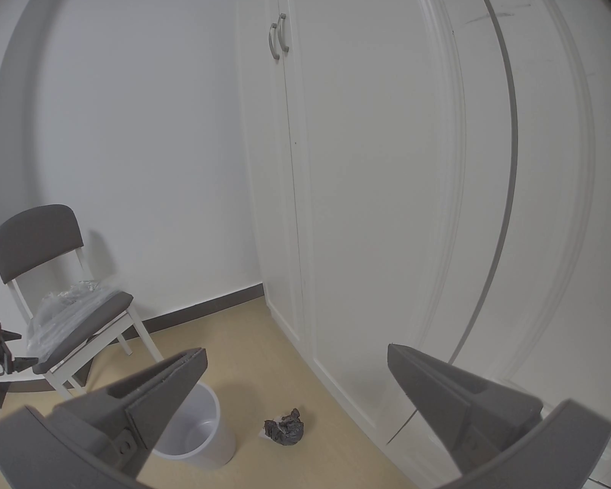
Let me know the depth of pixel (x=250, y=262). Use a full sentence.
The estimated depth of pixel (x=250, y=262) from the camera is 109.6 cm.
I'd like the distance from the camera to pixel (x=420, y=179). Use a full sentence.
The camera depth at pixel (x=420, y=179) is 20.3 cm.
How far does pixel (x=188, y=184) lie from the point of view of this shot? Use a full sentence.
The distance between the camera and pixel (x=188, y=184) comes out to 80.6 cm.
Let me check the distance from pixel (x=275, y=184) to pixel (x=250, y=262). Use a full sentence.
From pixel (x=275, y=184) to pixel (x=250, y=262) it is 66.1 cm.
